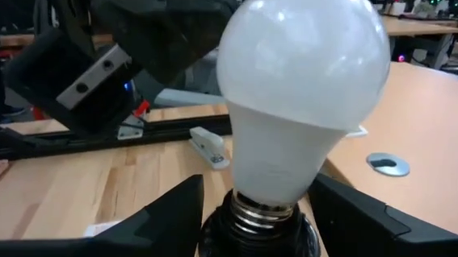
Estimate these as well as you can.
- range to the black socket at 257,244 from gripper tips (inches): 1.0
